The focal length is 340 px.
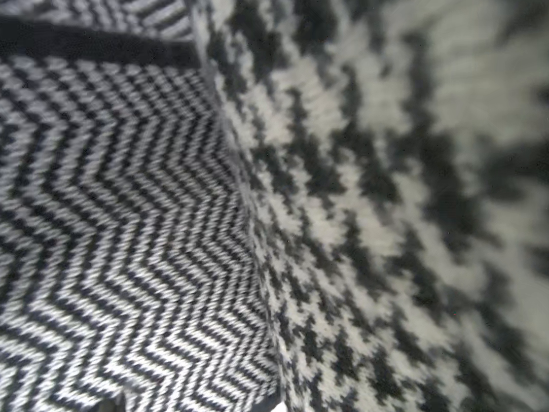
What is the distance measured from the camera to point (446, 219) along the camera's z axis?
0.070 metres

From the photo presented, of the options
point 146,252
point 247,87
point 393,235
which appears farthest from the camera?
point 146,252

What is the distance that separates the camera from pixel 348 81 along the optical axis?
0.078 m

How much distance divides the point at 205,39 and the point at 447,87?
81mm

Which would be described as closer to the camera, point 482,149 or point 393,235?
point 482,149

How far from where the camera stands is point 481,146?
60 millimetres

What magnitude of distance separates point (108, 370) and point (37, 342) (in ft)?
0.121

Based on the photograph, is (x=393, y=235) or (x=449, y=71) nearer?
(x=449, y=71)

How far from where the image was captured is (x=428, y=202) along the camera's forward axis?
0.073 m

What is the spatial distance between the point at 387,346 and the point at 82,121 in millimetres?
141

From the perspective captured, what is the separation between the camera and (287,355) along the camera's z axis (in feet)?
0.508

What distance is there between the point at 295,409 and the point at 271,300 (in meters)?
0.055

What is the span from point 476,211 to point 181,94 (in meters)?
0.154

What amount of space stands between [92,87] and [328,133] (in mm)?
111

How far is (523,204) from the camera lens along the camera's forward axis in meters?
0.058

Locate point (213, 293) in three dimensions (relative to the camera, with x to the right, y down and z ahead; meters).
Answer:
(-0.035, 0.048, 0.197)

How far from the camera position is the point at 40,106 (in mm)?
132

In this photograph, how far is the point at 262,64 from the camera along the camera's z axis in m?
0.096

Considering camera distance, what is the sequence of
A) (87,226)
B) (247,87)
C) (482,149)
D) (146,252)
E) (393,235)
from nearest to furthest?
(482,149) → (393,235) → (247,87) → (87,226) → (146,252)

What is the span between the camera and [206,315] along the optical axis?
0.639 ft

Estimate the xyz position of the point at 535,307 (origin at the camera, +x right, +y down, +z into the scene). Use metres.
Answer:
(0.048, 0.017, 0.061)

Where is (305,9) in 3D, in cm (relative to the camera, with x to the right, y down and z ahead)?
(0.7, -4.2, 8.1)

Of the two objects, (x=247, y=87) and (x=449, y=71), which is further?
(x=247, y=87)
